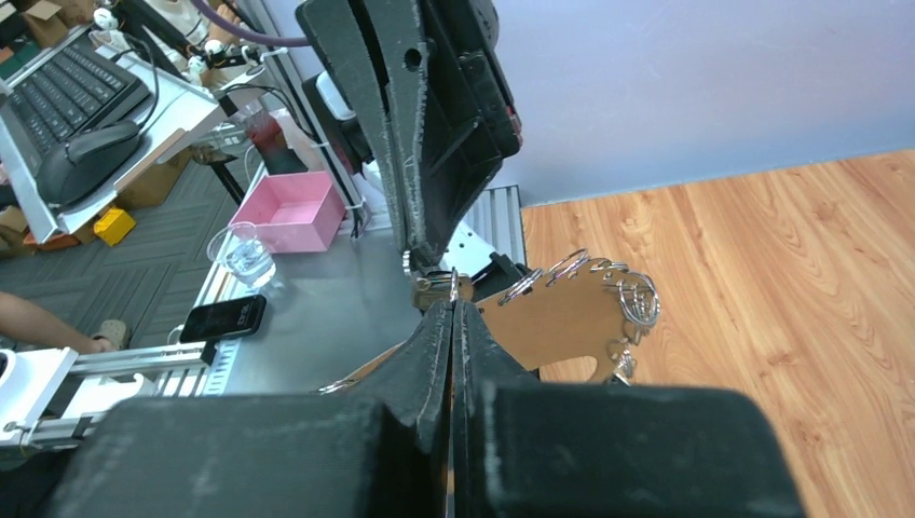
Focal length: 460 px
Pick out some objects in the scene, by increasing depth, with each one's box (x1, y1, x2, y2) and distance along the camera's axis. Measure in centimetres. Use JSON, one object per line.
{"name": "black computer mouse", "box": [36, 120, 140, 207], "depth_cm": 41.3}
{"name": "black keyboard", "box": [10, 46, 149, 153], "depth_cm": 54.3}
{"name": "black smartphone", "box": [179, 295, 267, 343], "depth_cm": 76.3}
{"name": "clear plastic cup", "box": [207, 222, 276, 288], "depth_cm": 80.6}
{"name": "pink box", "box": [230, 172, 345, 253], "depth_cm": 92.6}
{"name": "yellow box", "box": [94, 208, 136, 246], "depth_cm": 252.4}
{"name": "cardboard box", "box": [115, 149, 192, 210], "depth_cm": 268.5}

